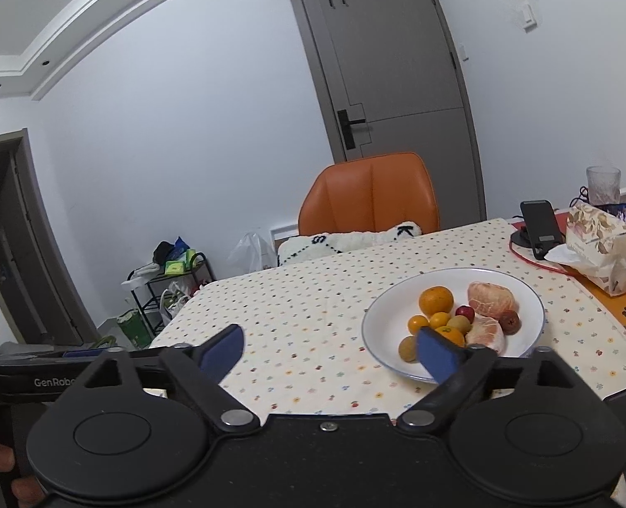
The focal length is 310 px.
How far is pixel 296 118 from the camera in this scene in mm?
1671

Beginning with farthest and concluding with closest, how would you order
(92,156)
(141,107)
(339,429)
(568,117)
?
1. (92,156)
2. (141,107)
3. (568,117)
4. (339,429)

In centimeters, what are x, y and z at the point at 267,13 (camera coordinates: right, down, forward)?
(-29.5, -144.8, 143.2)

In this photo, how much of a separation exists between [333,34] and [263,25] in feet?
1.42

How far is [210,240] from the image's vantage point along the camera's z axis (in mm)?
1998

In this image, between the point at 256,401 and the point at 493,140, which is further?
the point at 493,140

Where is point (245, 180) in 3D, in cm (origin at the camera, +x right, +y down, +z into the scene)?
(-41.8, -45.0, 183.3)

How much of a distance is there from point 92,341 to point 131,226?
123.3cm

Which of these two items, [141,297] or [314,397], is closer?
[314,397]

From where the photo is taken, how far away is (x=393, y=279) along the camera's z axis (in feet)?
1.59

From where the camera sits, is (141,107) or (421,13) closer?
(421,13)

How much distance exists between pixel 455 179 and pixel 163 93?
1.94 meters

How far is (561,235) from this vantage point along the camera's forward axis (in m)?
0.39

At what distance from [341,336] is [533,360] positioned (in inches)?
12.87

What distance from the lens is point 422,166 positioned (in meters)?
0.80

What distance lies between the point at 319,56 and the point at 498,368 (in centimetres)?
184.7

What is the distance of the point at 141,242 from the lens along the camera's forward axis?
205.9 cm

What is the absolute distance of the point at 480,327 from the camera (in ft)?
0.93

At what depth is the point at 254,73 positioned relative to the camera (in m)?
1.59

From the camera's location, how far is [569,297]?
289 millimetres

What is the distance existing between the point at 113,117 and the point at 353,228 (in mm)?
1972

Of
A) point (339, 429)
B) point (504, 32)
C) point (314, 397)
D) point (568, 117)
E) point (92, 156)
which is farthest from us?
point (92, 156)

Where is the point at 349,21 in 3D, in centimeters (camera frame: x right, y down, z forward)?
(18.9, -134.5, 140.8)
